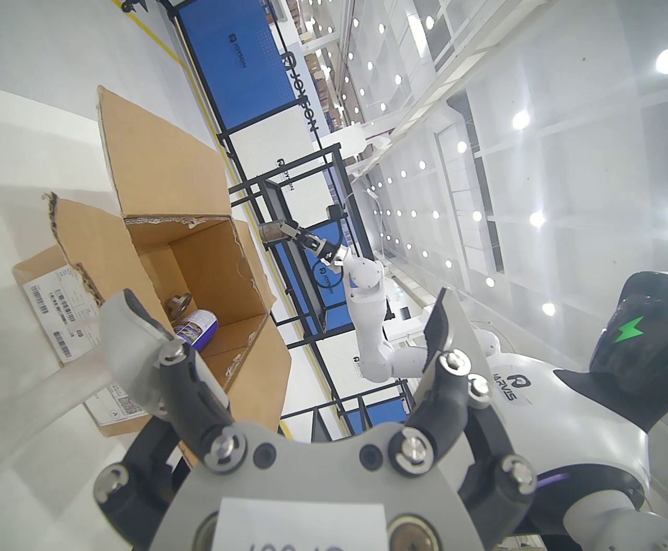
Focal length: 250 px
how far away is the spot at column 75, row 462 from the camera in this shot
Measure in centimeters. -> 24.9 cm, roughly.
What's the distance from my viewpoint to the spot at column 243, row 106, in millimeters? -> 2850 mm or so.
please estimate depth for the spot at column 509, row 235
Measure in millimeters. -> I'd estimate 4474 mm.
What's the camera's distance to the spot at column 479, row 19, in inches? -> About 126.6 in.
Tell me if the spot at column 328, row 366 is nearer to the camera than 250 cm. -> nope
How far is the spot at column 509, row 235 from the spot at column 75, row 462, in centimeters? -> Roughly 575.3 cm.
